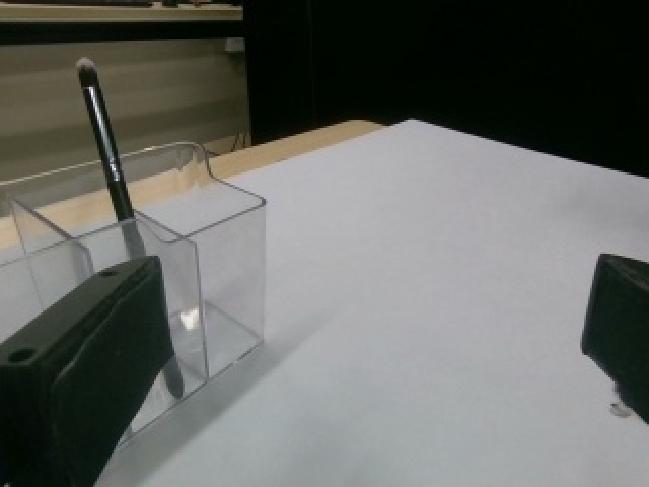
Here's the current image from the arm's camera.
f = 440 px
Looking at this photo, what's the depth of pixel [63, 37]? Tell me briefly. The depth of pixel [63, 37] is 94.6 centimetres.
Which is farther from the spot the photo was taken from, pixel [402, 323] or the brush seen at [114, 161]? Answer in a sentence. Comparing the brush seen at [114, 161] and pixel [402, 323], the more distant object is pixel [402, 323].
Find the distance between the brush seen at [114, 161] and the organizer seen at [205, 264]. Answer in a sentence. As the crow flies, the brush seen at [114, 161] to the organizer seen at [205, 264] is 6.0 centimetres.
The organizer seen at [205, 264]: how much farther than pixel [78, 455]? Answer in a sentence. Along the depth axis, the organizer seen at [205, 264] lies beyond pixel [78, 455] by 12.1 centimetres.
More than 40 centimetres between the camera and pixel [49, 224]? Write 1 for yes and 0 for no. 0
Need depth of pixel [90, 106] from the camera. Tell me briefly. The depth of pixel [90, 106] is 18.5 centimetres.
Pixel [33, 138] is how far from the camera? Tell me briefly. The distance between the lens and pixel [33, 138] is 135.4 centimetres.
